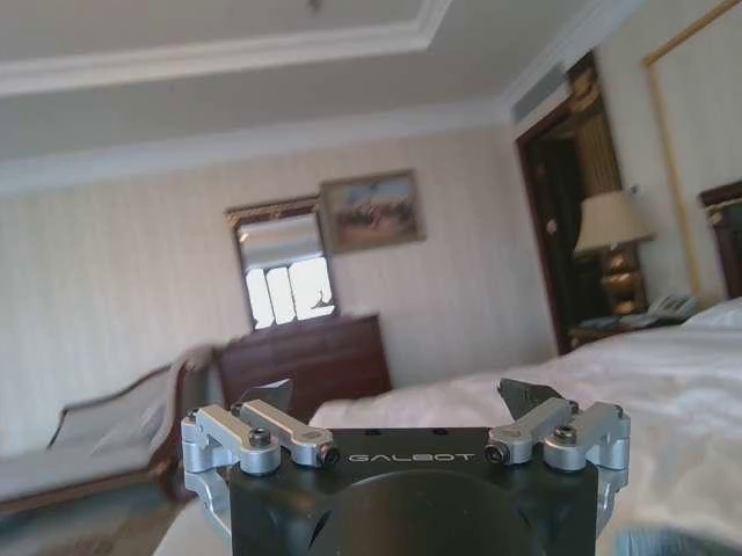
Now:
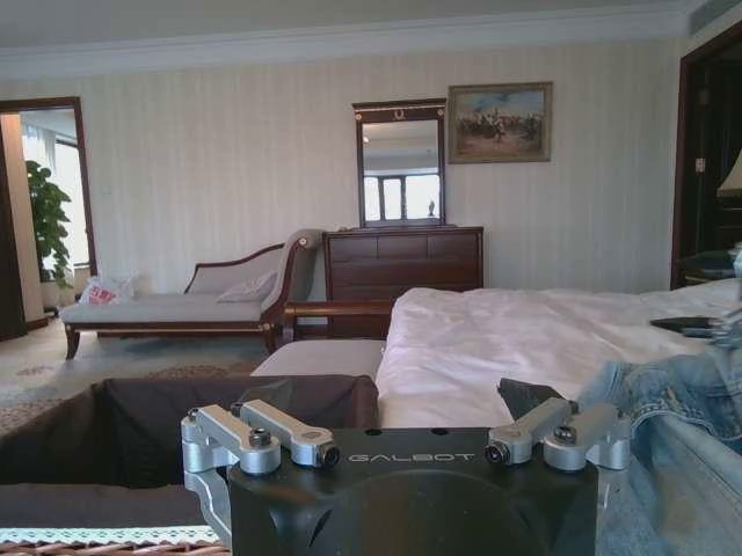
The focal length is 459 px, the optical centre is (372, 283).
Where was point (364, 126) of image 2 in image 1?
[241, 228]
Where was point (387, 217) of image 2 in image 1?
[279, 319]
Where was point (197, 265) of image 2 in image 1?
[64, 410]
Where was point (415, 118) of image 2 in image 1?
[292, 215]
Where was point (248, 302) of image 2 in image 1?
[133, 445]
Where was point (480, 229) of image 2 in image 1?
[375, 317]
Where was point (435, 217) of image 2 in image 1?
[327, 311]
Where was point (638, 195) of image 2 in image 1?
[508, 259]
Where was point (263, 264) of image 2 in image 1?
[147, 395]
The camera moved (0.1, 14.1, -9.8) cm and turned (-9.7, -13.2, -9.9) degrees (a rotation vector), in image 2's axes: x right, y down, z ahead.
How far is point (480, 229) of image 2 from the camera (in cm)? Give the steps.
Same point in image 1: (375, 317)
Lens distortion: small
With the camera's turn undone = (375, 317) rotated by (9.7, 13.2, 9.9) degrees = (483, 248)
Parallax in y = 248 - 229 = 19 px
Pixels from centre = 248 - 283 = -35 px
Depth = (focal length × move down - pixels from centre × move ahead) / parallax = (459 × 14.1 - (-35) × (-9.8)) / 19 = (6471.9 - 343) / 19 = 6128.9 / 19 = 322.6 cm
